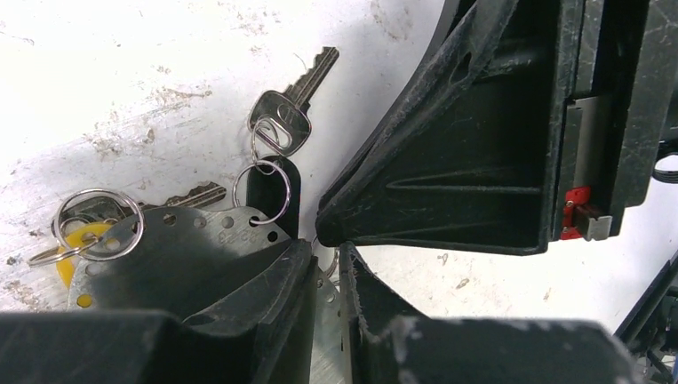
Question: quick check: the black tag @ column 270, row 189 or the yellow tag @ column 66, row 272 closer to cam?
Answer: The yellow tag is nearer the lens.

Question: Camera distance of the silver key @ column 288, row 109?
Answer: Roughly 16 centimetres.

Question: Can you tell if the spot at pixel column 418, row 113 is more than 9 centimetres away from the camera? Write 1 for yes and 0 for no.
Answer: 1

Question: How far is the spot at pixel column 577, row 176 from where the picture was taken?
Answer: Depth: 11 centimetres.

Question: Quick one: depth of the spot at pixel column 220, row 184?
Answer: The depth is 14 centimetres.

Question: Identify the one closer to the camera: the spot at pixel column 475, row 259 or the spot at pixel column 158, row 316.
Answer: the spot at pixel column 158, row 316

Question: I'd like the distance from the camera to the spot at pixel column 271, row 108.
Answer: Roughly 15 centimetres from the viewpoint.

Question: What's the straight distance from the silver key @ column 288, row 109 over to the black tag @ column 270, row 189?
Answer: 3 centimetres

